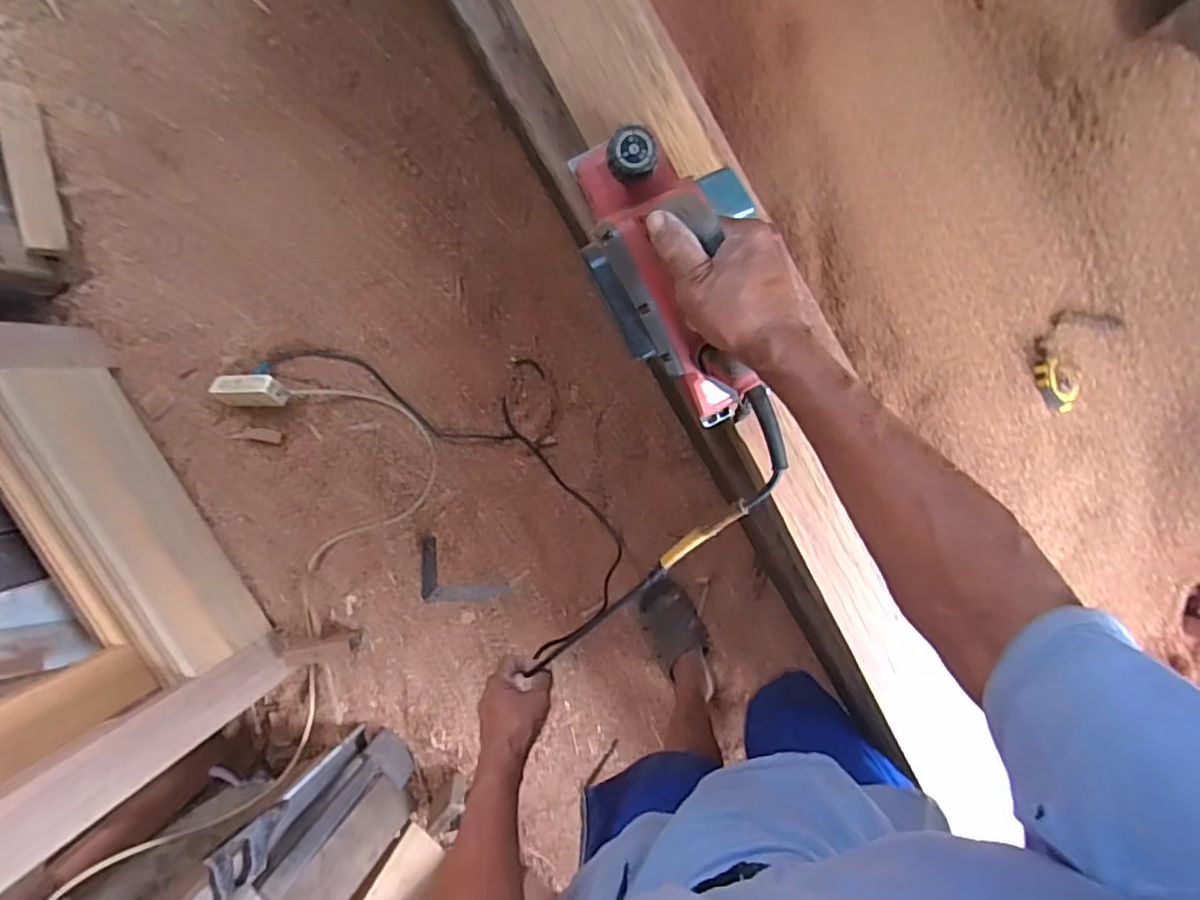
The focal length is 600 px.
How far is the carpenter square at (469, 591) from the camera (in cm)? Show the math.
Edges: (420, 588), (508, 588)
Physical size: about 18.5 cm
Size in pixels = 508 - 420 = 88 px
Depth = focal length * physical size / size in pixels = 600 * 18.5 / 88 = 126.1 cm
